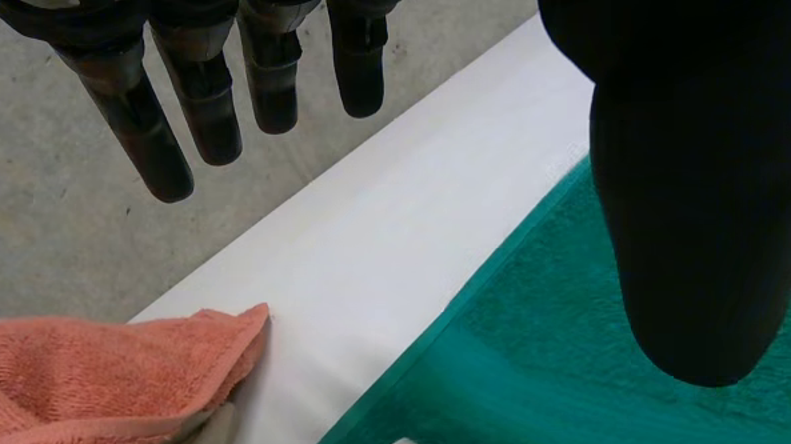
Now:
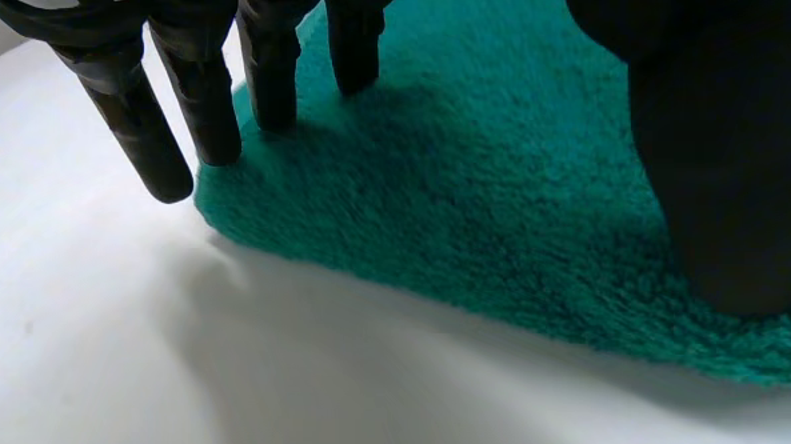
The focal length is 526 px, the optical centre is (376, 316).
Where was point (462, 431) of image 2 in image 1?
out of view
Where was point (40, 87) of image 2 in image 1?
[352, 218]
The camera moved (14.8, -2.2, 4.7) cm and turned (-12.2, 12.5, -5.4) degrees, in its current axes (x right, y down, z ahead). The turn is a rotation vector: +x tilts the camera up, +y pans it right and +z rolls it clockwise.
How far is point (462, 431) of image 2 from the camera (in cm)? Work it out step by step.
Match in image 1: out of view, so can't triangulate
Depth by eye ≈ 12.8 cm
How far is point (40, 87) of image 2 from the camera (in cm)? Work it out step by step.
Match in image 1: (352, 218)
Lens distortion: small
Corrected for the turn = (352, 218) rotated by (12.2, -12.5, 5.4) degrees = (244, 82)
Parallax in x = 244 - 40 = 204 px
Pixels from centre = 244 - 376 = -132 px
Depth = (focal length · move right - pixels from centre · move ahead) / parallax = (526 · 14.8 - (-132) · 4.7) / 204 = (7784.8 - (-620.4)) / 204 = 8405.2 / 204 = 41.2 cm
